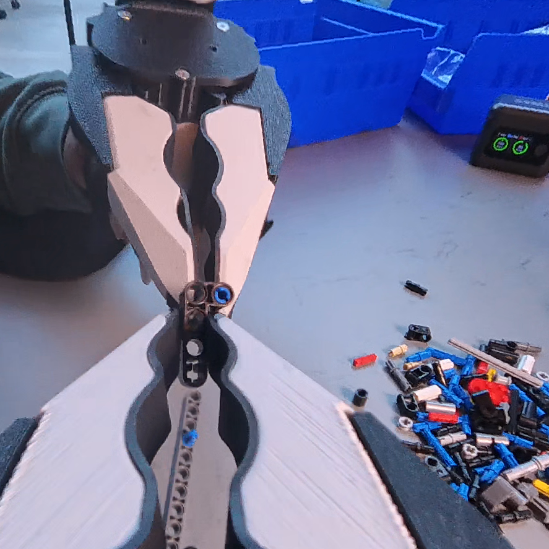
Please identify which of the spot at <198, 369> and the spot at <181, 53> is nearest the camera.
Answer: It's the spot at <198, 369>.
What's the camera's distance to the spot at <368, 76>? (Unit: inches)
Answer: 23.3 in, roughly.
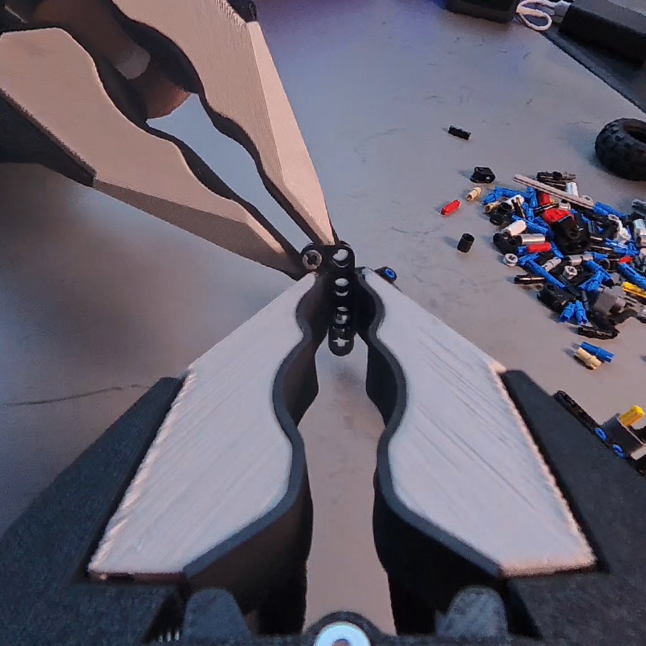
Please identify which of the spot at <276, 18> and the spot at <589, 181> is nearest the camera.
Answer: It's the spot at <589, 181>.
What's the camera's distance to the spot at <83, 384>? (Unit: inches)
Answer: 8.0 in, roughly.
